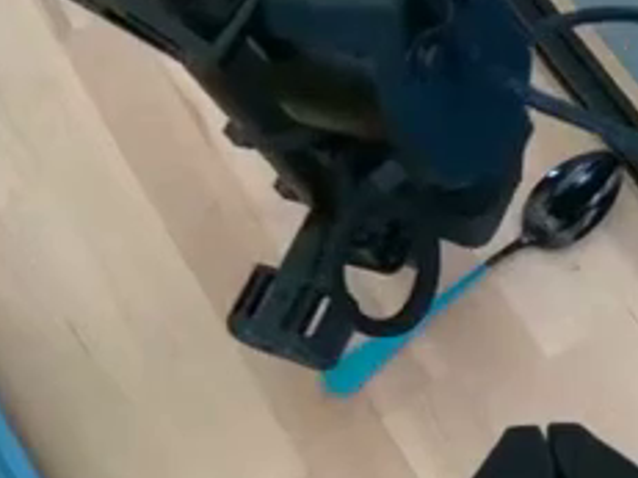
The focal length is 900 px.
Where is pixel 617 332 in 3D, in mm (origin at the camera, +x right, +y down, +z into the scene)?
(165, 51, 477)

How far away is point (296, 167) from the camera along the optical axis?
379mm

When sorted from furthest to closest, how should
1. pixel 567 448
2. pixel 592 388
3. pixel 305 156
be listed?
pixel 592 388 → pixel 305 156 → pixel 567 448

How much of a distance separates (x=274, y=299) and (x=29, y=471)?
194 mm

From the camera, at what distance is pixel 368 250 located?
39.7cm

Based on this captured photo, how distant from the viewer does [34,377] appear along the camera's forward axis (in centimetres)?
52.9

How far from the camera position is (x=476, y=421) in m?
0.474

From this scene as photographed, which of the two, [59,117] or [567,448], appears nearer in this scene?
[567,448]

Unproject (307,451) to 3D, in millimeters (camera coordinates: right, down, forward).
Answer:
(-5, 116, 485)

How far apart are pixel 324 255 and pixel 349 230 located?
16 mm

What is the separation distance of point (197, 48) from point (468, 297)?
0.251 m

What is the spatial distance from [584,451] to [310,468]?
40.2 centimetres

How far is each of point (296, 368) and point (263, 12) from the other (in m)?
0.256

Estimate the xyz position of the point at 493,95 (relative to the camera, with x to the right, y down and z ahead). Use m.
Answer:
(0.061, -0.049, 0.312)

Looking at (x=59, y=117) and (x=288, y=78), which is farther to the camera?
(x=59, y=117)

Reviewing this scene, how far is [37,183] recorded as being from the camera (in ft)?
1.880

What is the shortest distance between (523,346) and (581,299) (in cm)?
4.2

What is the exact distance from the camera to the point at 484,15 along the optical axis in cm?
29.2

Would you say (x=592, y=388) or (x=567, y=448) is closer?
(x=567, y=448)

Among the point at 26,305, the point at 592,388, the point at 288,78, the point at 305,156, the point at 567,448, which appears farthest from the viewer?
the point at 26,305

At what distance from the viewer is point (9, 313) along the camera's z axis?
0.546 m

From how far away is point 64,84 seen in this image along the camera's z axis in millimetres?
594

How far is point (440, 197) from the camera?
363mm
